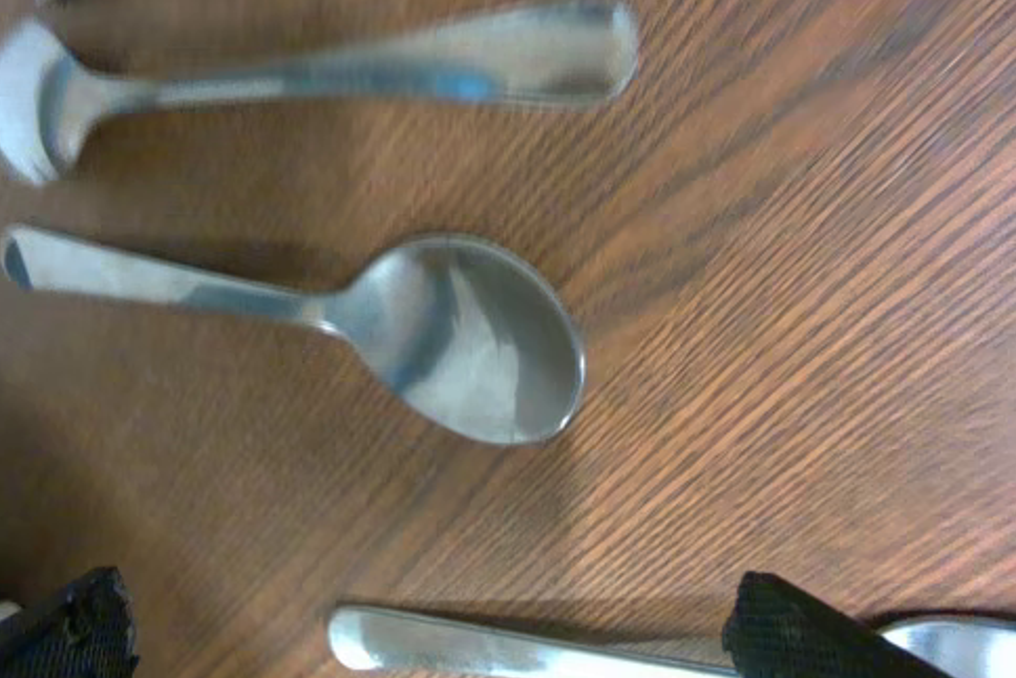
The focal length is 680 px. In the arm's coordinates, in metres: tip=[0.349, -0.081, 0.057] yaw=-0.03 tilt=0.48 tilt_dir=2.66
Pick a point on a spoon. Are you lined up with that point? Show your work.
Spoon: at (546, 55)
Spot straight below the gripper: (556, 448)
Gap right in the picture ≈ -0.005 m
Gap up in the picture ≈ 0.083 m
Picture right, in the arm's axes = (cos(yaw), sin(yaw)) = (cos(-0.03), sin(-0.03)) = (1.000, -0.030)
Picture up, in the arm's axes = (-sin(yaw), cos(yaw)) = (0.030, 1.000)
Move = gap right × picture right + gap up × picture up = -0.005 × (1.000, -0.030) + 0.083 × (0.030, 1.000) = (-0.003, 0.083) m
Goal = tip + move = (0.349, -0.081) + (-0.003, 0.083) = (0.346, 0.002) m
Length of the move = √((-0.003)² + 0.083²) = 0.083 m
Lined up (within 0.02 m)? 0.083 ≥ 0.02, so no
